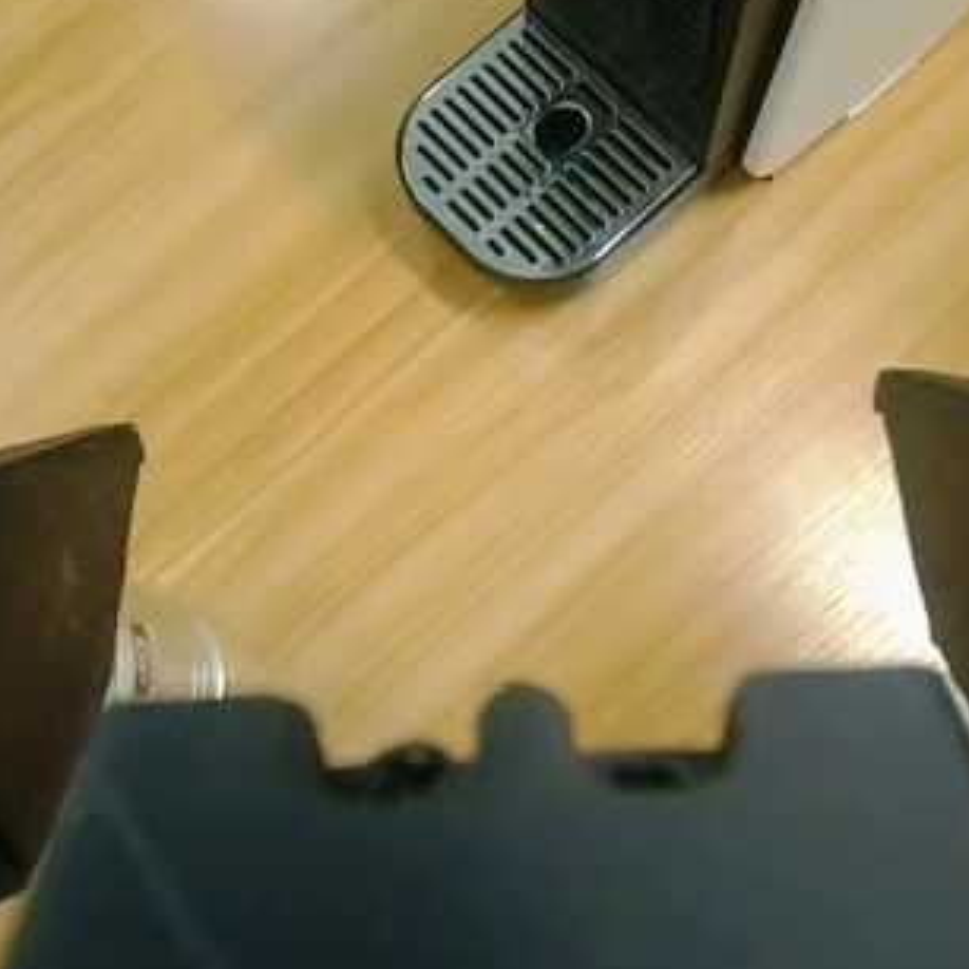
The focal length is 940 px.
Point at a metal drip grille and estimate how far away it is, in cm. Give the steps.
Position in the image: (533, 163)
Opposite edges: (443, 78), (615, 242)
Size in pixels = √((615 - 443)² + (242 - 78)²) = 238 px
Physical size ≈ 8.1 cm
Depth = focal length × physical size / size in pixels = 940 × 8.1 / 238 = 32.0 cm
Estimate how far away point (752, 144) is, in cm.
30.5
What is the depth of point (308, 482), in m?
0.313
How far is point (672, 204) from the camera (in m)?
0.309
